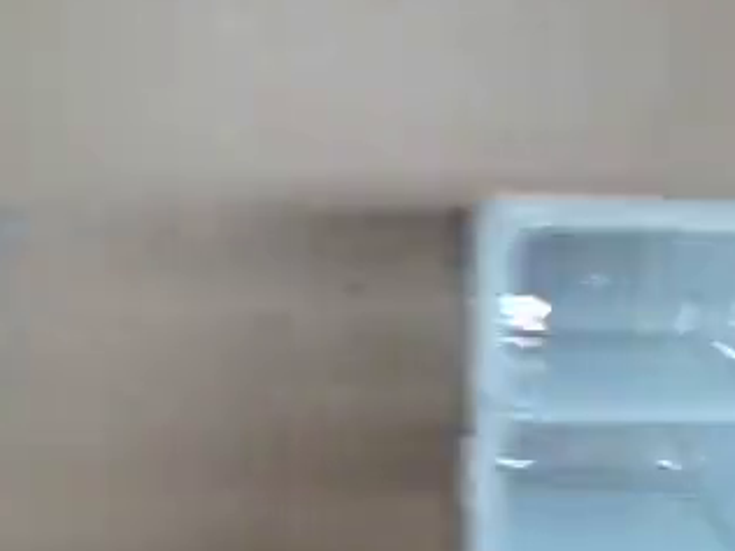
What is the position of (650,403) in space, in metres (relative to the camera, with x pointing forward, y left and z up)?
(0.298, -0.095, -0.043)

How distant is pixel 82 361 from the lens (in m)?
0.367

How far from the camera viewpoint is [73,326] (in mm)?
365

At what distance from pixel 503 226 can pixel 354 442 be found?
0.478ft

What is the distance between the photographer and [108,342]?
0.366 meters

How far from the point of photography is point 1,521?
1.242 ft

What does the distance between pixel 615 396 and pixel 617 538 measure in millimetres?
57

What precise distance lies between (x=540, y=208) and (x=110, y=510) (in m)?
0.231

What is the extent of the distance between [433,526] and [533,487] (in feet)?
0.149

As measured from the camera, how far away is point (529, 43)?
344 mm

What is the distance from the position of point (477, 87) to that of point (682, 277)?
0.108 m

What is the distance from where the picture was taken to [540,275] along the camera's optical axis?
353 millimetres

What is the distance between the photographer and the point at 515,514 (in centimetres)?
34.3

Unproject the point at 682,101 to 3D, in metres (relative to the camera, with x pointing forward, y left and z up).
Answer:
(0.345, -0.119, 0.065)

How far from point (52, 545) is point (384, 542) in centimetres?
14.4

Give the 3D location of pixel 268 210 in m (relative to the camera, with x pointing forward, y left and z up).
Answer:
(0.356, 0.039, 0.025)

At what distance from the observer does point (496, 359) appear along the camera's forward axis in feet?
0.870

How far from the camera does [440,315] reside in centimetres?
35.9
